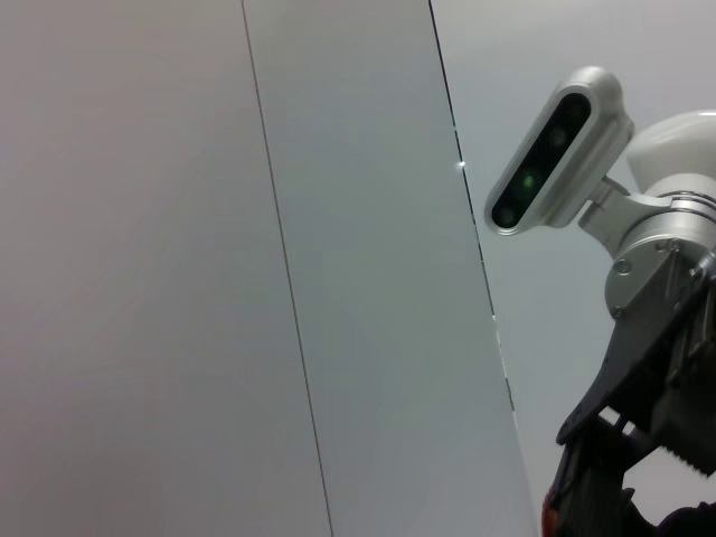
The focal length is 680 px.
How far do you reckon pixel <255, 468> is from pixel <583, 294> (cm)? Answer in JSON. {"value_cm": 49.0}
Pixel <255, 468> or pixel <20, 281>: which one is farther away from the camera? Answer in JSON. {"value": "pixel <255, 468>"}
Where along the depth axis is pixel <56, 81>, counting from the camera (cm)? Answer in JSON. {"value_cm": 47.4}
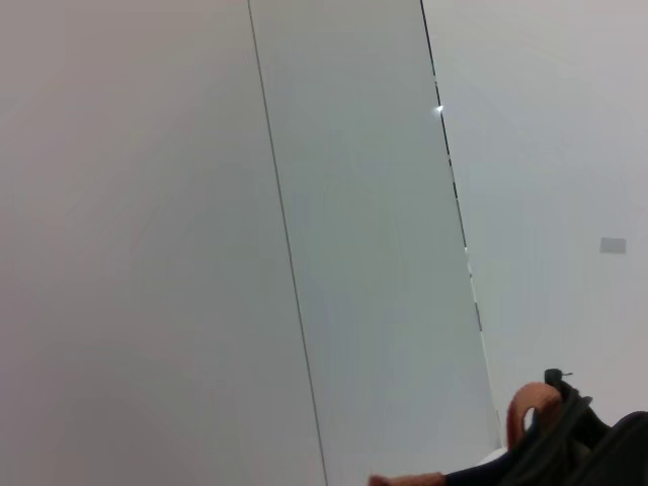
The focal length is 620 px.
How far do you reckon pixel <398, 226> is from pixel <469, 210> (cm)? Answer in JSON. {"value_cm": 16.1}
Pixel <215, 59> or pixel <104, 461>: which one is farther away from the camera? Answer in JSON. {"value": "pixel <215, 59>"}
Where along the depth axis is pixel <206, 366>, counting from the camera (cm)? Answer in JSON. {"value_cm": 51.5}
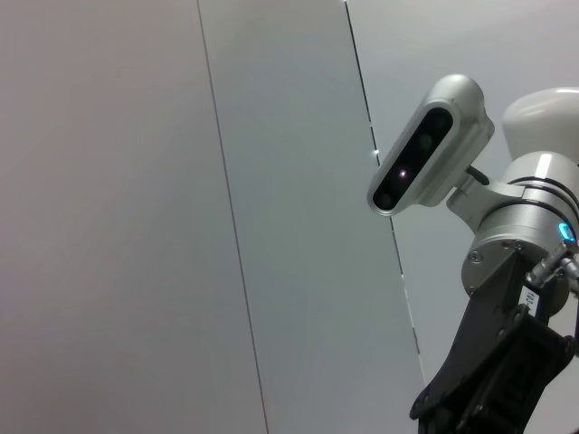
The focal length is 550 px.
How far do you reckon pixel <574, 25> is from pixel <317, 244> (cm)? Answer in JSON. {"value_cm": 48.2}
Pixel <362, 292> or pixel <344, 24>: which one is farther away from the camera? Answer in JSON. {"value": "pixel <344, 24>"}
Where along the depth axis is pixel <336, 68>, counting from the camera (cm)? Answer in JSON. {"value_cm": 87.8}
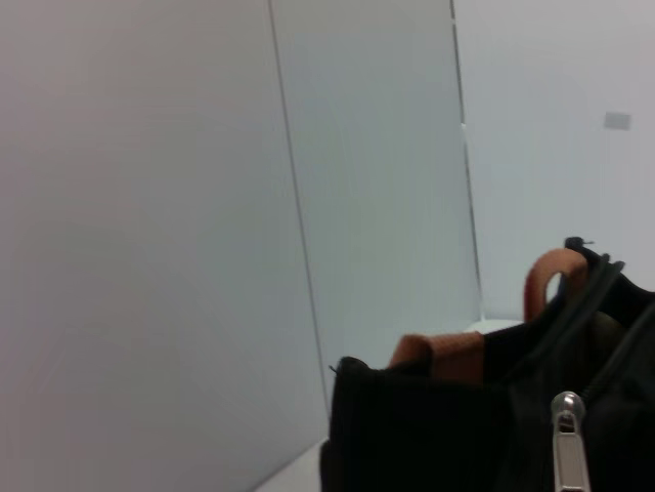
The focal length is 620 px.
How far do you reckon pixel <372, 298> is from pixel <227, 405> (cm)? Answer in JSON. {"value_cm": 23.0}
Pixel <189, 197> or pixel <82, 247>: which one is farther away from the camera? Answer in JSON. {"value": "pixel <189, 197>"}
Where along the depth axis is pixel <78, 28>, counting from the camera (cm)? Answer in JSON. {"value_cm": 40.5}
